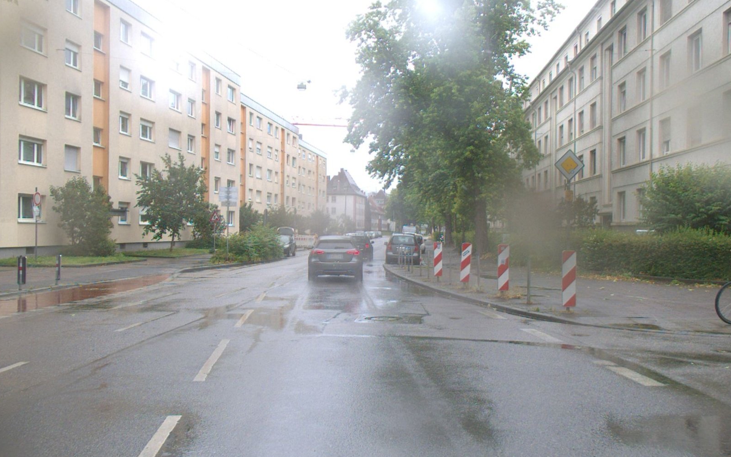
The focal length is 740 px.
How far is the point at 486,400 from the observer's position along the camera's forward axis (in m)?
14.0

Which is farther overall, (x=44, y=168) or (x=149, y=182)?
(x=149, y=182)

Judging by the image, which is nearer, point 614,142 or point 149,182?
point 614,142

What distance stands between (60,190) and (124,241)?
822cm

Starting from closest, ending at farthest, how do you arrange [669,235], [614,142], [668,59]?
1. [669,235]
2. [668,59]
3. [614,142]

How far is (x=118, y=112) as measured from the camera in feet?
152

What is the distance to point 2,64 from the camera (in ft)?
113

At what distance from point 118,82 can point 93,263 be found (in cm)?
1750

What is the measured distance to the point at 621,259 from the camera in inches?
906

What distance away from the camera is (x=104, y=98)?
148 ft

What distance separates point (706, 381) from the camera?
24.5 ft

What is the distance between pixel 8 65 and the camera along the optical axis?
34795 millimetres

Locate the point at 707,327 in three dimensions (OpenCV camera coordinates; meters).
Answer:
(5.58, 1.53, 12.22)

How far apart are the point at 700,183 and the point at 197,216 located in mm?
34048

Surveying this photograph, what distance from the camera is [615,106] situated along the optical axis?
44.5m

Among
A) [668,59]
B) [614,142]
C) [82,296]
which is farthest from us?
[614,142]

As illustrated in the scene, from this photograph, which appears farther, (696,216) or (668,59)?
(668,59)

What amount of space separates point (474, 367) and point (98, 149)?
34139 millimetres

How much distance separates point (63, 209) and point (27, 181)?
226 centimetres

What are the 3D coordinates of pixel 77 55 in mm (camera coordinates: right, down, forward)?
(-16398, -9404, 41651)

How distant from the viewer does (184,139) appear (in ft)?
189

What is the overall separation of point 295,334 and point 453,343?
31.8ft

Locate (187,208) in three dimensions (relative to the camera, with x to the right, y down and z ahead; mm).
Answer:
(-11606, -1253, 47949)
